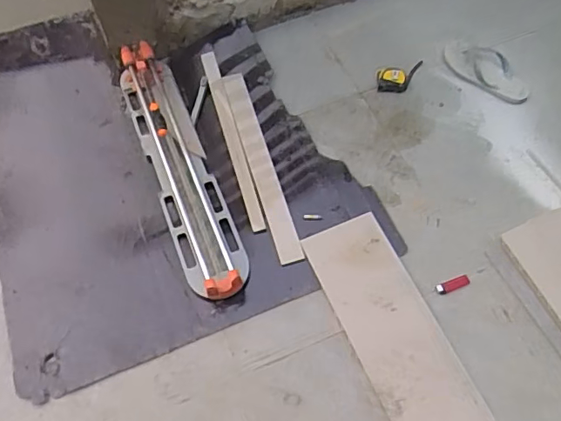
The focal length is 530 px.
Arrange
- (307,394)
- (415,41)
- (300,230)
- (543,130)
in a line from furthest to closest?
(415,41) → (543,130) → (300,230) → (307,394)

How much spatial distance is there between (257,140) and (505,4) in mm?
960

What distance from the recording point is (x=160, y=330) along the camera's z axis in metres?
1.141

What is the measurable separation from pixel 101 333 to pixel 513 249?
3.130 feet

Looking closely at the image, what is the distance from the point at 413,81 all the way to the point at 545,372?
2.655 ft

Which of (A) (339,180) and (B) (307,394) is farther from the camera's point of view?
(A) (339,180)

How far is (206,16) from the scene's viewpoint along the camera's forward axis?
4.843 feet

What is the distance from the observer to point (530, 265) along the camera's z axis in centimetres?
121.7

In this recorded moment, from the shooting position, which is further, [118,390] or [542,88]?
[542,88]

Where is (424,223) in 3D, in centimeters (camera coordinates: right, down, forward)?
(34.8, 3.0, 127.2)

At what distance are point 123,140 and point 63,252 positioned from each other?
1.062ft

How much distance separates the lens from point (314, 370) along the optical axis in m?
1.105

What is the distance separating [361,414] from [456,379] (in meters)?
0.214

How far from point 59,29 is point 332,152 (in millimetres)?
885

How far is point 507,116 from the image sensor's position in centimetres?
142.2

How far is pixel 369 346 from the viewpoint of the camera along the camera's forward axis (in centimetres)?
112.1

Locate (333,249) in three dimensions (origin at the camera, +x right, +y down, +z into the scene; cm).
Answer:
(12.3, 9.0, 122.9)

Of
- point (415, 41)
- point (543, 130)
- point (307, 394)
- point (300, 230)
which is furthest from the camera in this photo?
point (415, 41)

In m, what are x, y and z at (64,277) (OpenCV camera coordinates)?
(-0.500, 0.154, 1.222)

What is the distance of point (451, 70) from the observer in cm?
150.4

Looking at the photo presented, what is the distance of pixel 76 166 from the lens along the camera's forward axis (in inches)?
53.02

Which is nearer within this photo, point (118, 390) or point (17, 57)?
point (118, 390)

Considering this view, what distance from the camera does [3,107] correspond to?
4.732 ft
